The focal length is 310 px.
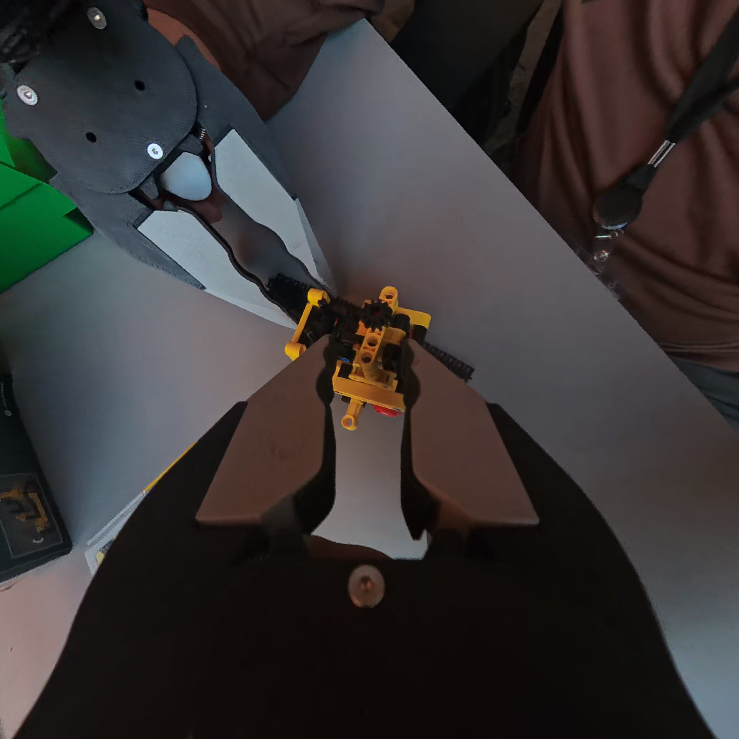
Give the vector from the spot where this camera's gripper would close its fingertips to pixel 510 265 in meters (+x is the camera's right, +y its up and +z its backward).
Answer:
(0.098, 0.057, -0.061)

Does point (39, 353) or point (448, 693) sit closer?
point (448, 693)

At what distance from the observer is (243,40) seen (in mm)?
225

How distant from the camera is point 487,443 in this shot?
0.264 ft

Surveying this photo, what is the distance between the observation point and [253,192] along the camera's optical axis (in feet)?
0.540

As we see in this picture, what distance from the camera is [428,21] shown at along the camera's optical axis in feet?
0.986

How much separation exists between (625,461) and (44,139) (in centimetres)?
33.3

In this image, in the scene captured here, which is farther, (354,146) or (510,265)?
(354,146)

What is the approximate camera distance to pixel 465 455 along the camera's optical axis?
0.252ft

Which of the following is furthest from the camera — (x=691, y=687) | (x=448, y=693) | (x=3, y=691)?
(x=3, y=691)

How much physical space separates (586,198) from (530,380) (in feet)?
0.575

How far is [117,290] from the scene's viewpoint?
241mm

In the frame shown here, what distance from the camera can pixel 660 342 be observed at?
1.023 feet

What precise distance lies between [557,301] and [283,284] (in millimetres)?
190

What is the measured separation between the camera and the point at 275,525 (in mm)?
64

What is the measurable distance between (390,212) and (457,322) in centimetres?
9.6

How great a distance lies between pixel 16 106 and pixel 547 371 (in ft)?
0.942

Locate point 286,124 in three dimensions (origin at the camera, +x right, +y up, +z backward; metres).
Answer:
(-0.067, 0.197, -0.250)

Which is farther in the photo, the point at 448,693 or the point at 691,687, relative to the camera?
the point at 691,687

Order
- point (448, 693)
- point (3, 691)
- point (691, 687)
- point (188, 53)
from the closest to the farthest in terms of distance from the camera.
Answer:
1. point (448, 693)
2. point (188, 53)
3. point (691, 687)
4. point (3, 691)

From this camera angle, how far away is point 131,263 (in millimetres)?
243

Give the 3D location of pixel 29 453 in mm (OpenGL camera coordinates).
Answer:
(-242, -60, -221)

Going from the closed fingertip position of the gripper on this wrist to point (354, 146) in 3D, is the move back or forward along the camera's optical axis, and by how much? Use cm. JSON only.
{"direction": "forward", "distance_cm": 8.8}

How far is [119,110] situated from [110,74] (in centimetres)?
1.1

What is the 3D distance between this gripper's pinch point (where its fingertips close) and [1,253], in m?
0.282

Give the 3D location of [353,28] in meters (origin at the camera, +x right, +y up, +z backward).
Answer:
(-0.014, 0.283, -0.257)

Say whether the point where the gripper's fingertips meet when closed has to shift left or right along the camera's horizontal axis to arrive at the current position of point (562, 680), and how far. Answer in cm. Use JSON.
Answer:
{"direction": "right", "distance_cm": 2.6}
